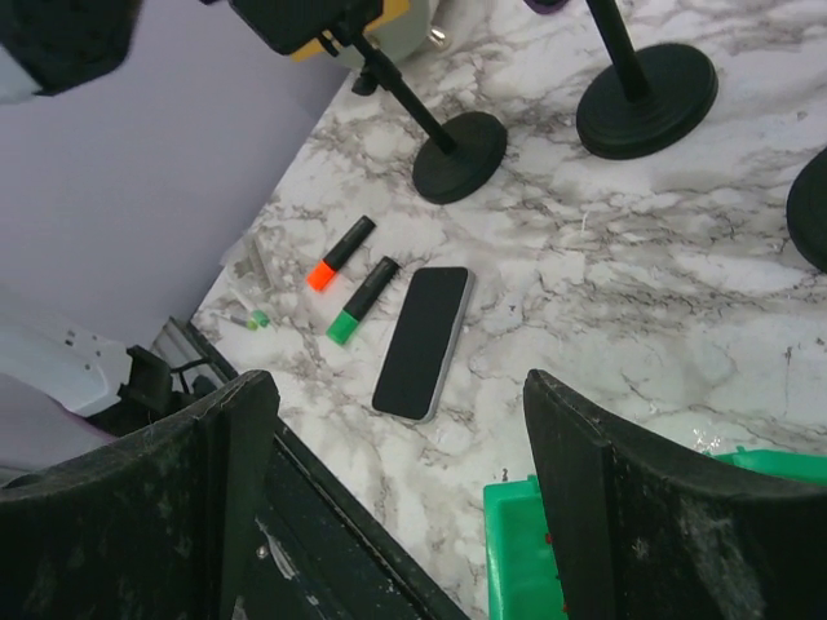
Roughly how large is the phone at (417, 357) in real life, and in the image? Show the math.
Real size ≈ 14.4 cm
Edges: (400, 416), (445, 267)
Apparent size = √((445 - 400)² + (416 - 267)²) = 156 px
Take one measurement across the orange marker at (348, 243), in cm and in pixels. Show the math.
Real size ≈ 10.4 cm
Edges: (311, 287), (370, 219)
Apparent size = √((370 - 311)² + (287 - 219)²) = 90 px
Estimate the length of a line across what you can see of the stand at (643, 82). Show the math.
Real size ≈ 10.5 cm
Edges: (595, 78), (716, 89)
Apparent size = √((716 - 595)² + (89 - 78)²) = 121 px
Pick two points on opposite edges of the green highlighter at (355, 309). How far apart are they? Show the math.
Real size ≈ 10.4 cm
Edges: (333, 340), (391, 260)
Apparent size = √((391 - 333)² + (340 - 260)²) = 99 px
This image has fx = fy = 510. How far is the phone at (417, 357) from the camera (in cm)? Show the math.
Distance from the camera = focal length × real size / apparent size = 510 × 14.4 / 156 = 47.1 cm
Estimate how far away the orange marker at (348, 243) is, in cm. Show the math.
Distance from the camera = focal length × real size / apparent size = 510 × 10.4 / 90 = 58.9 cm
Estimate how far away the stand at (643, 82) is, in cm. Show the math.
Distance from the camera = focal length × real size / apparent size = 510 × 10.5 / 121 = 44.3 cm
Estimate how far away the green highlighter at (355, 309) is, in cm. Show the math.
Distance from the camera = focal length × real size / apparent size = 510 × 10.4 / 99 = 53.6 cm
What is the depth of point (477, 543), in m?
0.361
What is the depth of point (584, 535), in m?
0.095
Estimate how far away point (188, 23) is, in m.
0.704
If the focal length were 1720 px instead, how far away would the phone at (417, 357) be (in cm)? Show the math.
Distance from the camera = focal length × real size / apparent size = 1720 × 14.4 / 156 = 158.8 cm
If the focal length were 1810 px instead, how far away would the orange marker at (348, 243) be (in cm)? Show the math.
Distance from the camera = focal length × real size / apparent size = 1810 × 10.4 / 90 = 209.2 cm
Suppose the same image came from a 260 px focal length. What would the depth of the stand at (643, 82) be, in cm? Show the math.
Distance from the camera = focal length × real size / apparent size = 260 × 10.5 / 121 = 22.6 cm
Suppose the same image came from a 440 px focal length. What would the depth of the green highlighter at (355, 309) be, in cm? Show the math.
Distance from the camera = focal length × real size / apparent size = 440 × 10.4 / 99 = 46.2 cm
